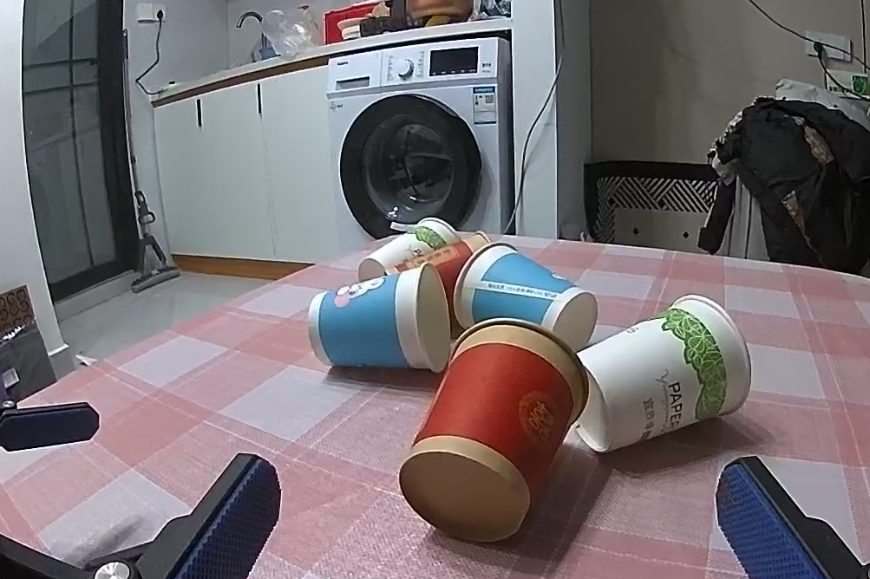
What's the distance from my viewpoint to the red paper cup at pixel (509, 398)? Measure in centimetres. 21.8
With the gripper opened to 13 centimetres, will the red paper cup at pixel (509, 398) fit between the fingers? Yes.
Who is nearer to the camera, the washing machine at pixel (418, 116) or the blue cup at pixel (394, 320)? blue cup
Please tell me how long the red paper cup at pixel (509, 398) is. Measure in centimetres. 10.3
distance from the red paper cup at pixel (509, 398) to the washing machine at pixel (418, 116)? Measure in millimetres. 1444
